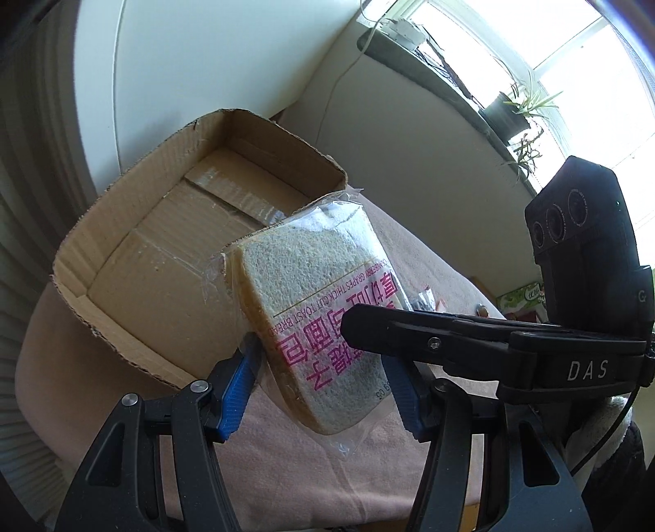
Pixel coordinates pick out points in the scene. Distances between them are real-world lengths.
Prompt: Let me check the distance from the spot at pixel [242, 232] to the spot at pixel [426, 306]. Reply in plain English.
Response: Around 23.6 centimeters, point to point.

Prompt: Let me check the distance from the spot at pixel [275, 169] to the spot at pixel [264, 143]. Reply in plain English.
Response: Around 3.7 centimeters, point to point.

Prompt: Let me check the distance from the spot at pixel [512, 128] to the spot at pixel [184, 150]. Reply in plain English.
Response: Around 78.1 centimeters, point to point.

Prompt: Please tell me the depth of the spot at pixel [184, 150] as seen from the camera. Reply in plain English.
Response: I'd estimate 20.7 centimeters.

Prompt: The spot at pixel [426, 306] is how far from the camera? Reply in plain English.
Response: Looks like 29.8 centimeters.

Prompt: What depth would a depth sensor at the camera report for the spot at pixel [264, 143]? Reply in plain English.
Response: Close to 26.3 centimeters.

